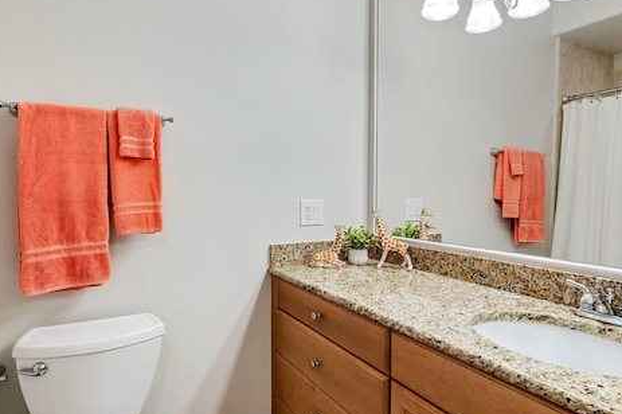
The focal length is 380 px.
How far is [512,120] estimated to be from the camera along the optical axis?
1.38 metres

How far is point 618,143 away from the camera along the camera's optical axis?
1.09 meters

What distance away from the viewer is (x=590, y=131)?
116cm

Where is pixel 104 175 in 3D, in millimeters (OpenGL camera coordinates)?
(-718, 110, -1322)

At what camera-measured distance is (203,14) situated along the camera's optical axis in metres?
1.56

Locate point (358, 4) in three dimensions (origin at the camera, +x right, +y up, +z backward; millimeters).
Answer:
(238, 1021, -1906)

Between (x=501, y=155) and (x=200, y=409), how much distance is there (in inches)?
62.7

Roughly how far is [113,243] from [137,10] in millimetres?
891

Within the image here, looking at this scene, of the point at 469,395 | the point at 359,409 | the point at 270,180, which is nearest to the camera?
the point at 469,395

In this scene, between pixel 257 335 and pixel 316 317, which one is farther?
pixel 257 335

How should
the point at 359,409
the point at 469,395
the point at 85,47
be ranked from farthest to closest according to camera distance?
the point at 85,47 → the point at 359,409 → the point at 469,395

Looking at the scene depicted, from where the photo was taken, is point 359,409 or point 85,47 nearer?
point 359,409

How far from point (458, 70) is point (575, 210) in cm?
76

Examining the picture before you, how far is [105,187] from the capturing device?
1322 mm

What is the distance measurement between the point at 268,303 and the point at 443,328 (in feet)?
3.17

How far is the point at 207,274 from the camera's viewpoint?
160 centimetres

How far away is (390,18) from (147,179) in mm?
1378

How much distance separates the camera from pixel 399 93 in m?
1.85

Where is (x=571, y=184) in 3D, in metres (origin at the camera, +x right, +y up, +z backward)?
(0.83, 0.07, -1.20)

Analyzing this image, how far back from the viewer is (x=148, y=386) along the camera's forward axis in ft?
4.29

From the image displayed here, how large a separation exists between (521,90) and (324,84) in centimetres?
86

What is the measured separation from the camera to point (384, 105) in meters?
1.90

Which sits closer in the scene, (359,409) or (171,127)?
(359,409)
